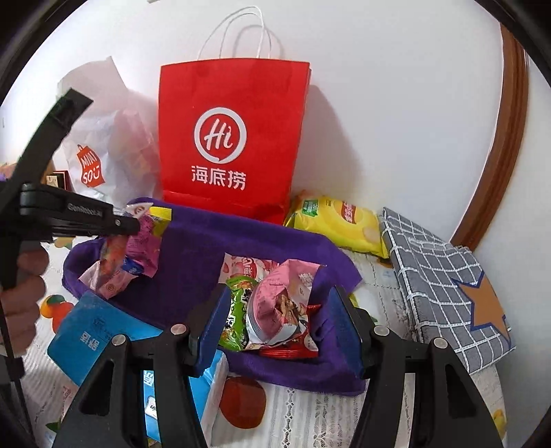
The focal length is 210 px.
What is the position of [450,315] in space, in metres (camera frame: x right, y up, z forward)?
(0.248, -0.118, 0.217)

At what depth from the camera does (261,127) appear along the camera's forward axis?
255mm

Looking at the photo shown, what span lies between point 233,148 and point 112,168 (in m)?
0.229

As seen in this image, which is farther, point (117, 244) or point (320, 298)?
point (320, 298)

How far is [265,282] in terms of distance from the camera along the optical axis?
16.4cm

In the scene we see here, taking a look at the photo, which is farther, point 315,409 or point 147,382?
point 315,409

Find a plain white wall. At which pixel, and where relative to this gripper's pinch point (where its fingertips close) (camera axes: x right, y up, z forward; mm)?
[396, 103], offset (212, 275, 162)

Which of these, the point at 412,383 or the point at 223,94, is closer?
the point at 412,383

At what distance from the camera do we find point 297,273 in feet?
0.546

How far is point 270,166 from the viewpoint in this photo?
284 millimetres

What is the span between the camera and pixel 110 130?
0.782ft

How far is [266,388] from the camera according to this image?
0.514 ft

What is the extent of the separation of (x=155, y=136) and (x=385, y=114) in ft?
1.474

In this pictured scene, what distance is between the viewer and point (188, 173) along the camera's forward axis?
0.310m

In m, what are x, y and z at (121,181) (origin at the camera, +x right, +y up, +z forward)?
(-0.285, 0.096, 0.295)

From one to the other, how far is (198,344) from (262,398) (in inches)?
5.29

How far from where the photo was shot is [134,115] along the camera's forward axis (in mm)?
275

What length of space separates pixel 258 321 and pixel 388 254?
9.86 inches
